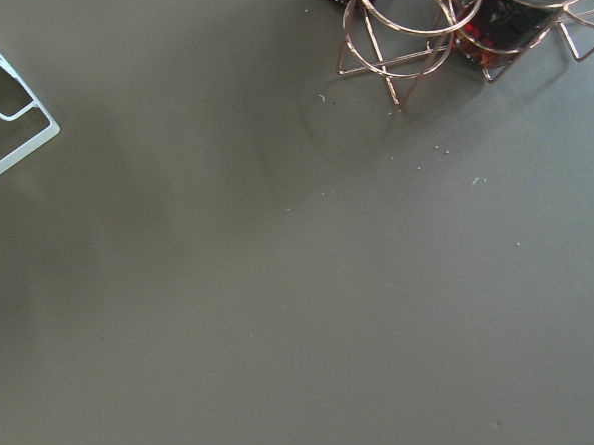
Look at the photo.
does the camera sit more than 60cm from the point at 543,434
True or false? false
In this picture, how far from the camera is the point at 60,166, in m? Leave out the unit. 0.393
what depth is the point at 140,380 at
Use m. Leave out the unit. 0.367
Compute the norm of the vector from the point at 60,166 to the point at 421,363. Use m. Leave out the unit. 0.341
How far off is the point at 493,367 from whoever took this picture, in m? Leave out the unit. 0.379
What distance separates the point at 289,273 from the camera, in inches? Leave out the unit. 15.2
